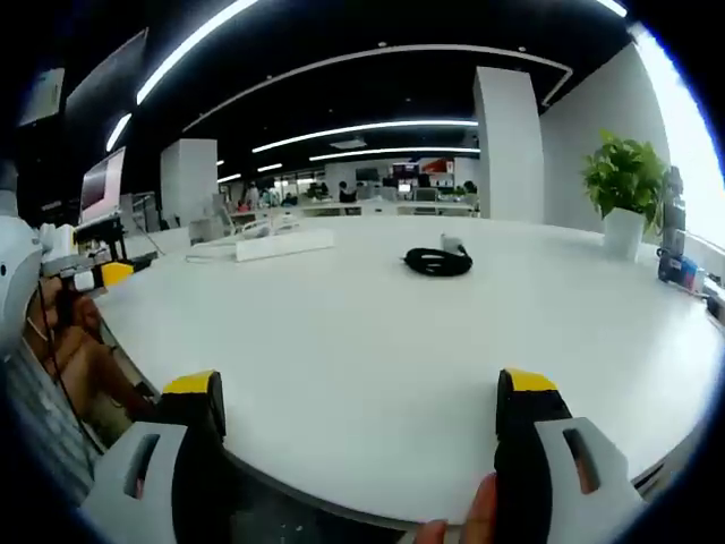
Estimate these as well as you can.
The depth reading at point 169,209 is 3.52 meters.
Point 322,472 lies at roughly 0.08 meters from the camera.
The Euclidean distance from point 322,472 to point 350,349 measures 0.10 meters.
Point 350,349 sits 0.17 meters from the camera.
